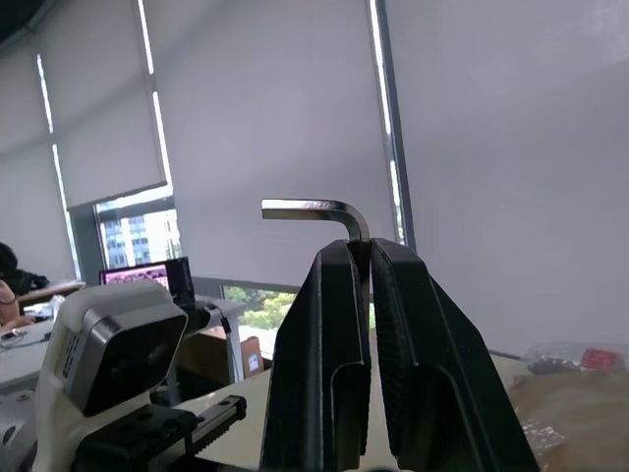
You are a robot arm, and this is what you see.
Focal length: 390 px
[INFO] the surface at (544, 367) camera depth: 48.8 centimetres
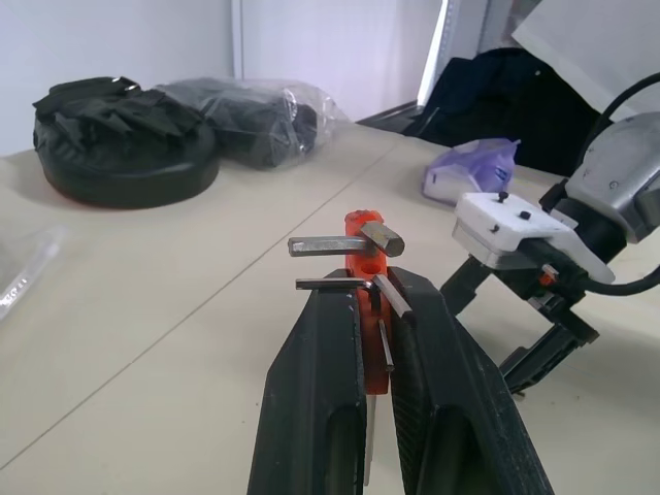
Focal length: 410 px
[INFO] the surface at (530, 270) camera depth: 22.0 centimetres
